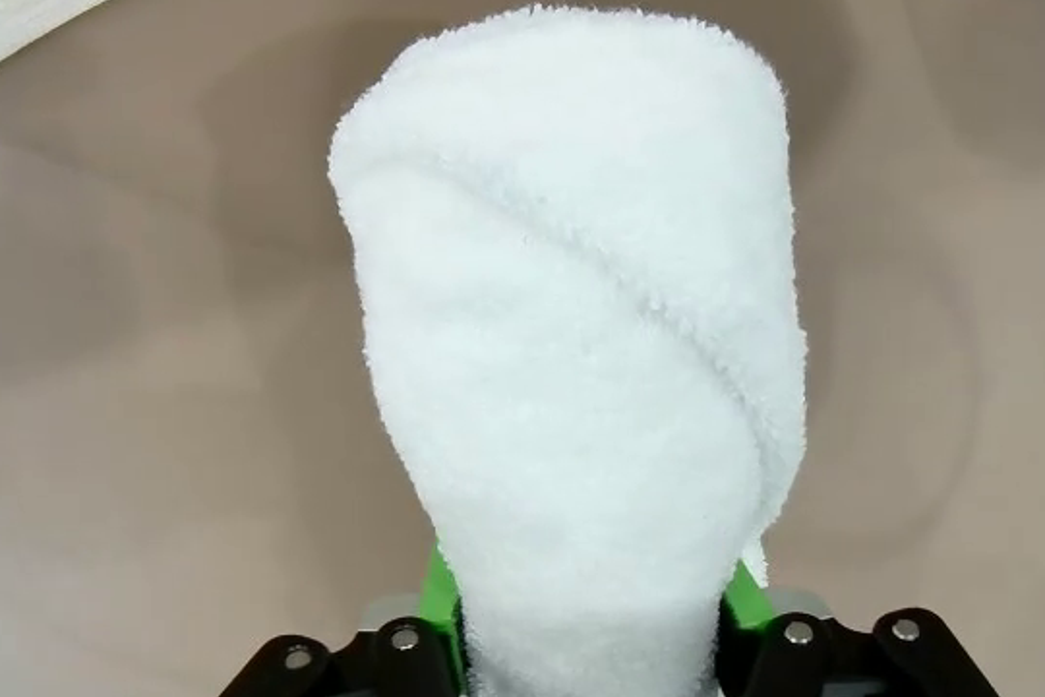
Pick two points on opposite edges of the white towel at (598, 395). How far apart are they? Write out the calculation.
True size ≈ 6.4 cm
Edges: (381, 414), (803, 378)
Apparent size = √((803 - 381)² + (414 - 378)²) = 424 px
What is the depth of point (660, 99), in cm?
8.6
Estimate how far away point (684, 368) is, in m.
0.092
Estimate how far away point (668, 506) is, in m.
0.097
